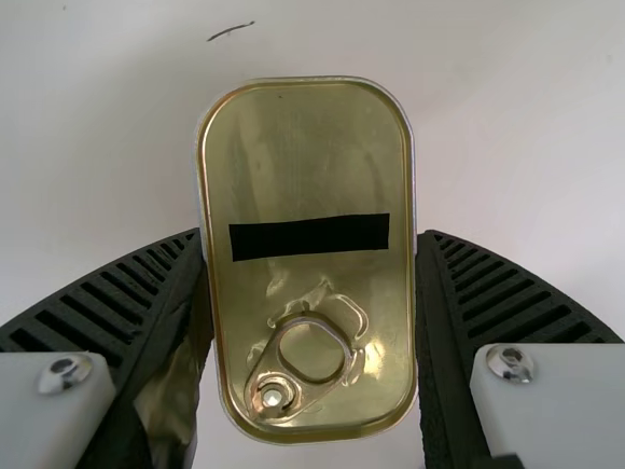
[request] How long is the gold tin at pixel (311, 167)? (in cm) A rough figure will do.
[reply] I'd put the gold tin at pixel (311, 167) at 10 cm.
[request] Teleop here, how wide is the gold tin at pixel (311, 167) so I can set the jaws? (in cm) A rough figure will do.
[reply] 6 cm
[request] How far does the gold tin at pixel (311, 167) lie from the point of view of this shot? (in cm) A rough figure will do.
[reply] About 11 cm from the camera.
